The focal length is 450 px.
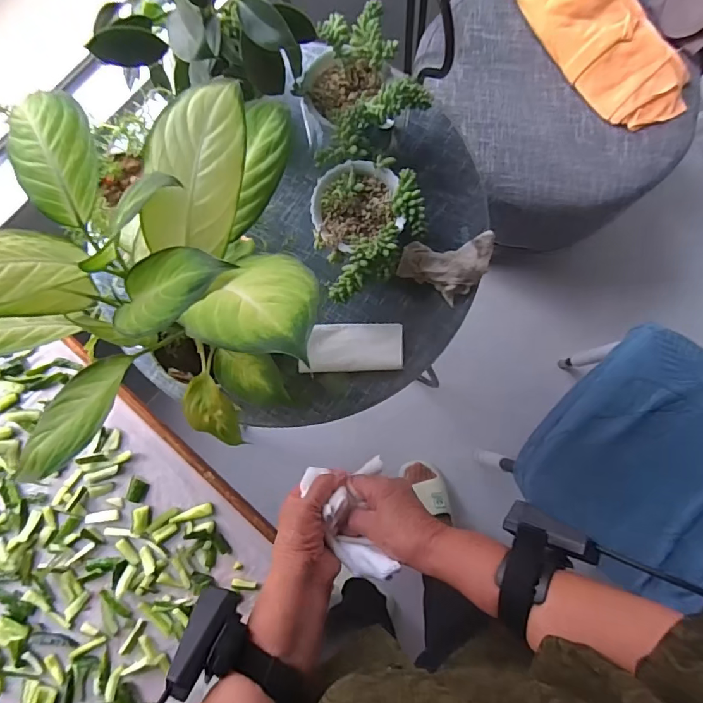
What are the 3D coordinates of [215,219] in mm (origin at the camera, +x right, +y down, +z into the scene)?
(-111, -109, 373)

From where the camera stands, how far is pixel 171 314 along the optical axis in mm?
307

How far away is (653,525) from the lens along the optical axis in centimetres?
72.0

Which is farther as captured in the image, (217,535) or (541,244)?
(541,244)

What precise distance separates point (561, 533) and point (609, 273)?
4.287 ft

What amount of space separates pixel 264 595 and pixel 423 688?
18.0 centimetres

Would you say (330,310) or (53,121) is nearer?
(53,121)

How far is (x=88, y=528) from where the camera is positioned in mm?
643

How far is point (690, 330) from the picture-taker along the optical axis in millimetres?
1335

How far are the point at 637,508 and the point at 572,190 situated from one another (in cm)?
56.4

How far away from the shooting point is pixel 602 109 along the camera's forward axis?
84.7 centimetres

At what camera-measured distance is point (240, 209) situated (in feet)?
1.300

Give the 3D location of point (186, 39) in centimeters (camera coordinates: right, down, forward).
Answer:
(-14.9, -28.2, 41.2)

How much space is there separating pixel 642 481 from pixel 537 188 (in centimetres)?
54.2

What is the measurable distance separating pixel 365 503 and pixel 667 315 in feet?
4.369

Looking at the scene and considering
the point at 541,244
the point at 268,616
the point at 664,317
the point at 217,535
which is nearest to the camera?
the point at 268,616

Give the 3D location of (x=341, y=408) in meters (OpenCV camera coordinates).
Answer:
(-0.014, 0.078, 0.626)

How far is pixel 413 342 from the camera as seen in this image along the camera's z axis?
637mm

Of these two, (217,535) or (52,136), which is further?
(217,535)

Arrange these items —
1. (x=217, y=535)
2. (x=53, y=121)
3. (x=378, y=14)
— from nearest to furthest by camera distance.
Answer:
(x=53, y=121) < (x=378, y=14) < (x=217, y=535)

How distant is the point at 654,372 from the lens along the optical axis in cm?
74.7

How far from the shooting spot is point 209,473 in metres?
0.660

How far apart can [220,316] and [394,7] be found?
3.596 ft
